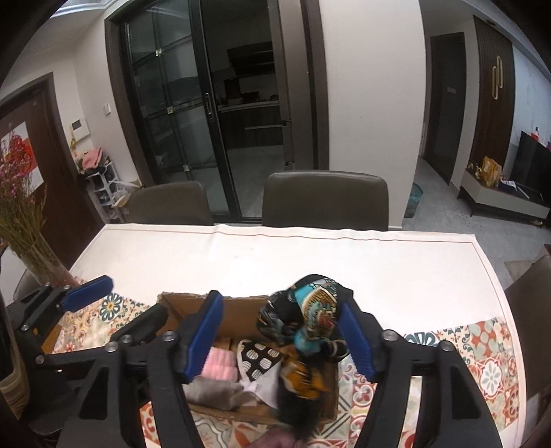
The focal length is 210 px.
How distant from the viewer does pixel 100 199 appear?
1.48 meters

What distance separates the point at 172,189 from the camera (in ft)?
2.10

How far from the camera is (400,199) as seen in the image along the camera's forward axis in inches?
52.57

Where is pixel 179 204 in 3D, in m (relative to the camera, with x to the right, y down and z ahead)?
(-0.332, -0.111, 0.655)

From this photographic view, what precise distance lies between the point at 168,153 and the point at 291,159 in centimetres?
102.6

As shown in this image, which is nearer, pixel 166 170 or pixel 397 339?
pixel 397 339

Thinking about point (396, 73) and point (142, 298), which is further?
point (396, 73)

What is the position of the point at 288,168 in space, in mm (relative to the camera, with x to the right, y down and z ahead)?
(76, -541, 1604)

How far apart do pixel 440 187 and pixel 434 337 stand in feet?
8.53

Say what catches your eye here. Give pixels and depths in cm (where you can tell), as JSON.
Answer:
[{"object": "open cardboard box", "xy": [238, 310], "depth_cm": 27.1}, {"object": "pink towel", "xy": [220, 367], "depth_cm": 26.9}, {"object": "black-and-white dotted cloth", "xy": [258, 358], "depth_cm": 28.7}, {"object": "grey cloth", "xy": [214, 393]}]

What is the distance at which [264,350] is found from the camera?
304 millimetres

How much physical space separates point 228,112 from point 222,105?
214 millimetres

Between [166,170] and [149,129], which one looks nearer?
[149,129]

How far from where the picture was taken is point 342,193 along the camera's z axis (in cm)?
57.4

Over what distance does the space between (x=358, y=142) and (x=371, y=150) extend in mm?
99

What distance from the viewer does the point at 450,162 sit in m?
2.01

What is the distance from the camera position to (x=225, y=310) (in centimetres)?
27.5

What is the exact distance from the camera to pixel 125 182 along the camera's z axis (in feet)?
4.89
